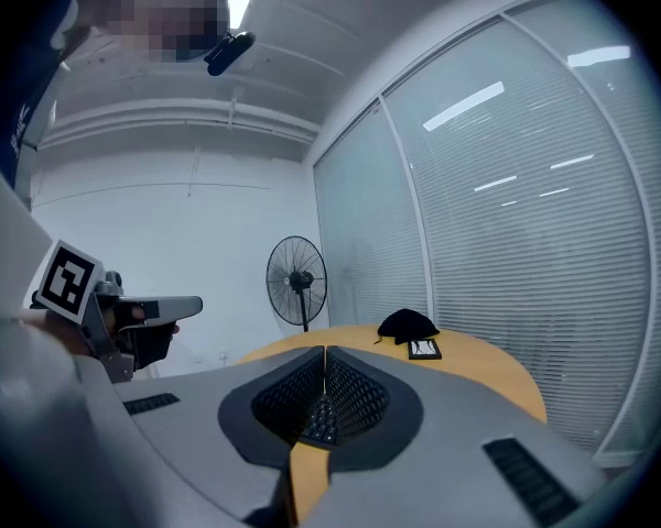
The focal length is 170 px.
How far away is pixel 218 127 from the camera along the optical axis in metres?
1.449

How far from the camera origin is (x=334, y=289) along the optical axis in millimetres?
1630

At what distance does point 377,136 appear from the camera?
1.031 m

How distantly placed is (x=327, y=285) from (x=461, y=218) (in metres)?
1.320

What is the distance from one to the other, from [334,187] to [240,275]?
4.080 ft

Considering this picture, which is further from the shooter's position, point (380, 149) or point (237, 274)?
point (237, 274)

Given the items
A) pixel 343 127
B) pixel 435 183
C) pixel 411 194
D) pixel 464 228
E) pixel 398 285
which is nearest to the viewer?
pixel 464 228

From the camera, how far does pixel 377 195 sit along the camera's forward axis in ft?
3.635

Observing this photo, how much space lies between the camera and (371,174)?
1.124 metres

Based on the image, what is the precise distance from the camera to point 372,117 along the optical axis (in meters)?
1.026

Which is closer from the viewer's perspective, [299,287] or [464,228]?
[464,228]

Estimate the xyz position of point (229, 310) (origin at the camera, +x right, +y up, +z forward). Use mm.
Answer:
(-947, -442, 1404)

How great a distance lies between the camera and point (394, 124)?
2.923 ft

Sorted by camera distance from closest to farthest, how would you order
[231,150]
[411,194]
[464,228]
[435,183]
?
1. [464,228]
2. [435,183]
3. [411,194]
4. [231,150]

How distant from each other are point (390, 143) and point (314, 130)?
1.149 meters

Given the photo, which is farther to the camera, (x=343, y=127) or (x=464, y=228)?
(x=343, y=127)

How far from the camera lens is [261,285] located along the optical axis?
1.591 meters

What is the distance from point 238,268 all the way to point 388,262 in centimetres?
134.3

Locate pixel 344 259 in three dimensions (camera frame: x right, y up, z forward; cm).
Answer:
(12.2, 4.4, 147.1)

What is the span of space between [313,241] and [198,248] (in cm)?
116.4

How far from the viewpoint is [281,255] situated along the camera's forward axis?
153.2 cm

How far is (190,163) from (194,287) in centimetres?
130.3

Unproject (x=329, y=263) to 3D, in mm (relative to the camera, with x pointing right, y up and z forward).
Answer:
(-6, 5, 1663)
